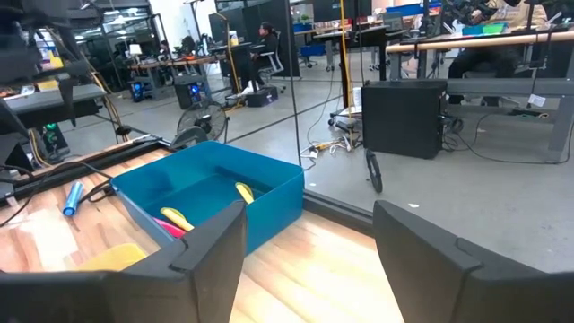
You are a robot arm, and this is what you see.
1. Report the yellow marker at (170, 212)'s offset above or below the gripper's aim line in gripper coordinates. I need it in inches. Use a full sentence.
The TCP, moving up or down in the end effector's frame to center on the yellow marker at (170, 212), needs to go 6.4 inches down.
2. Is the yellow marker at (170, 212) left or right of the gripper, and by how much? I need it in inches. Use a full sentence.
For the fingers to line up with the yellow marker at (170, 212), the hand should shift 7.0 inches left.
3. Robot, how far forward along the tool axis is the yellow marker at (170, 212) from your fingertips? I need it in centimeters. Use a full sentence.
To be level with the yellow marker at (170, 212), the gripper must still advance 28.1 centimeters.
